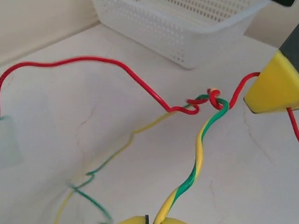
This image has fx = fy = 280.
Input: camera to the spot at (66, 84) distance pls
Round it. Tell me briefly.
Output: About 20 in.
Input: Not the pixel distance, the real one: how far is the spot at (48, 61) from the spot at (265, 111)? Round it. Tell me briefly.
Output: About 18 in apart.
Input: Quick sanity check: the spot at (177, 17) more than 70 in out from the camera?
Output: no
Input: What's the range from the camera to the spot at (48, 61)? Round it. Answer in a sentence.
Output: The spot at (48, 61) sits about 22 in away.
